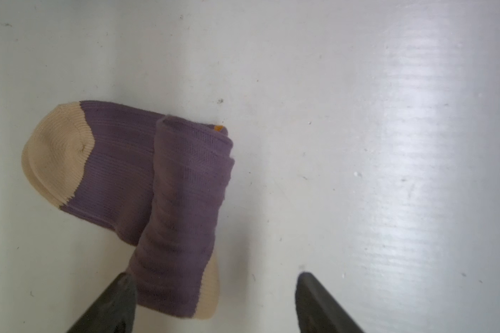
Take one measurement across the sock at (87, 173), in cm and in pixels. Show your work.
Physical span ~ 8.7 cm
Edge pixels: (78, 216), (105, 101)
Span in the image = sqrt((105 - 78)**2 + (216 - 101)**2) = 118 px
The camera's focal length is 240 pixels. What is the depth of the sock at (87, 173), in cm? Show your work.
Depth = focal length * physical span / span in the image = 240 * 8.7 / 118 = 17.7 cm
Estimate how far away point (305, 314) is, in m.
0.085
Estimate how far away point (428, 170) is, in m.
0.131
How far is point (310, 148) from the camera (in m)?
0.147
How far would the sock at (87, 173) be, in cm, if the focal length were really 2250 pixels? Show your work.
Depth = focal length * physical span / span in the image = 2250 * 8.7 / 118 = 165.9 cm
